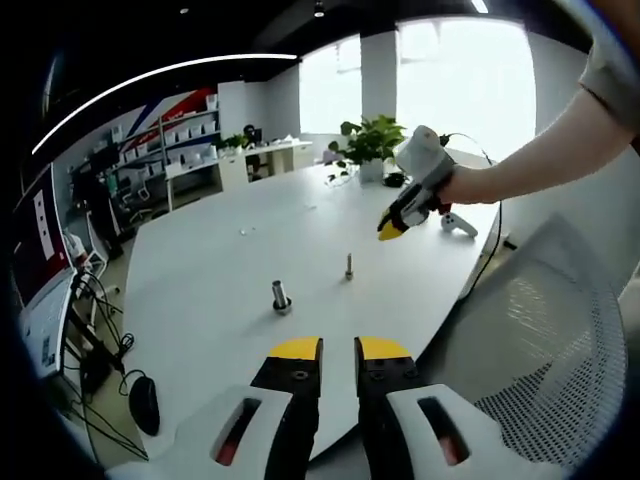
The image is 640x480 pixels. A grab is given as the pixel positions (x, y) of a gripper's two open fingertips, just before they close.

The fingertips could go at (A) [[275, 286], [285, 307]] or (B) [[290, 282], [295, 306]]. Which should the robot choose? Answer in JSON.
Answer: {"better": "A", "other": "slips"}

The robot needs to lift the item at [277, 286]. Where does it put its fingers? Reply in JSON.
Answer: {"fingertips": [[264, 300], [293, 289]]}

